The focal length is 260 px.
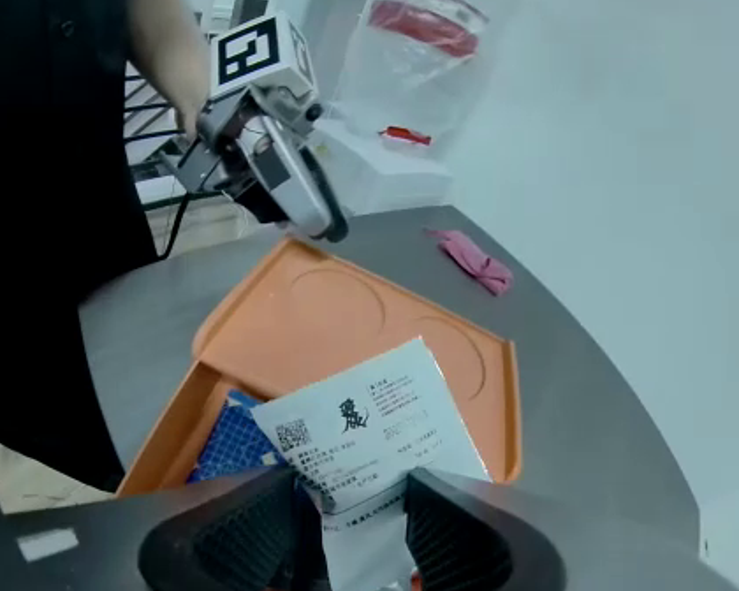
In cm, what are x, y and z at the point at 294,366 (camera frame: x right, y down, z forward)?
(-4.8, 4.5, 16.1)

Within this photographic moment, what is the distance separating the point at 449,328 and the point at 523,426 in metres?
0.177

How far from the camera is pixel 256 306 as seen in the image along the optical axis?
18.0cm

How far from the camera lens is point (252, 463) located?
0.150 meters

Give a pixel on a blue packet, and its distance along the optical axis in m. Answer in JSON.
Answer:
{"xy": [224, 440], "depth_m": 0.151}

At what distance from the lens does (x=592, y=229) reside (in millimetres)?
488

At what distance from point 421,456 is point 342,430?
33mm

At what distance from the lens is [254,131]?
0.185 meters

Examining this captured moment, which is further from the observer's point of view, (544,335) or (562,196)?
(562,196)

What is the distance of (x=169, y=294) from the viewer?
0.763 ft

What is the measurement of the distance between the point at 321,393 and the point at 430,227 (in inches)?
19.73

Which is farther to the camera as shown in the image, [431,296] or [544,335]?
[544,335]

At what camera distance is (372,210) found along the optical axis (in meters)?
0.494

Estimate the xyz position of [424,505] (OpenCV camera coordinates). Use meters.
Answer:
(0.020, 0.069, 0.071)

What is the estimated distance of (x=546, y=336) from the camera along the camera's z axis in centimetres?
43.5

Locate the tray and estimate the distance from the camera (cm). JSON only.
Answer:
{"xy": [319, 315], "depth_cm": 19.6}

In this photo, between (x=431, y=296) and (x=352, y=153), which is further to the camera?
(x=352, y=153)

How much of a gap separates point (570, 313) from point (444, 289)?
1.300 feet

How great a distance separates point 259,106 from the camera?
181 mm
